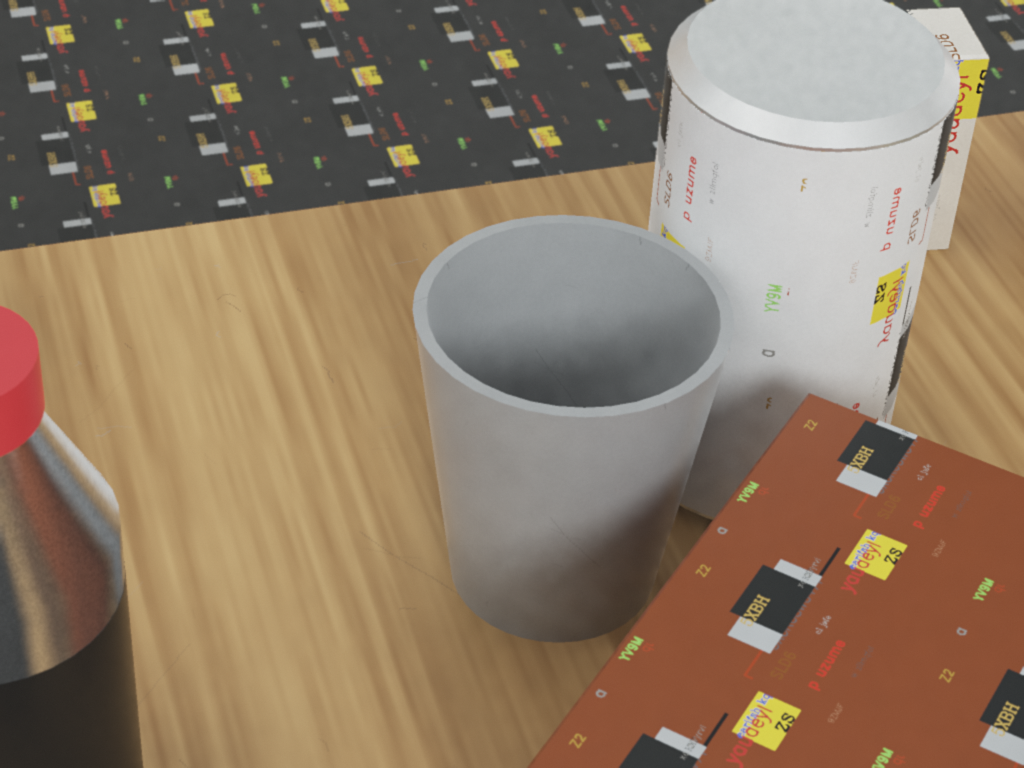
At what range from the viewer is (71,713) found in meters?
0.42

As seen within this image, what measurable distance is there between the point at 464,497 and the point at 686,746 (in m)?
0.10

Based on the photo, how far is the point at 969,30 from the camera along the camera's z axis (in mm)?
624

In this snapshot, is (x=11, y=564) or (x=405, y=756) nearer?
(x=11, y=564)

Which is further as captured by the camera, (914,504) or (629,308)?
(629,308)

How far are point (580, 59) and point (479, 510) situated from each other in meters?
1.96

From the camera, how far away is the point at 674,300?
0.52 meters

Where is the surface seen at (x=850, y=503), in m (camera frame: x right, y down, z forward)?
(0.071, 0.025, 0.475)

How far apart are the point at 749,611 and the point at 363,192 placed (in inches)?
71.06

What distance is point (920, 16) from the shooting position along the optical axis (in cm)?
62.9

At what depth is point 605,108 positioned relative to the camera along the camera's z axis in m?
2.36

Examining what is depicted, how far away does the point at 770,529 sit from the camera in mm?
468

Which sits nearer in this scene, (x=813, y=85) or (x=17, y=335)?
(x=17, y=335)

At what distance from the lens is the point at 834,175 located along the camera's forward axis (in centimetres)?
49.1

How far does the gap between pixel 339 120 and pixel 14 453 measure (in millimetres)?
1951

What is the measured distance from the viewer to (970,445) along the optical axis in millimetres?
594

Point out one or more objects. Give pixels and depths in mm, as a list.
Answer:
- can (801, 204): 496 mm

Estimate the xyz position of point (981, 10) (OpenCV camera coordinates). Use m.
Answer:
(0.529, -0.421, 2.549)
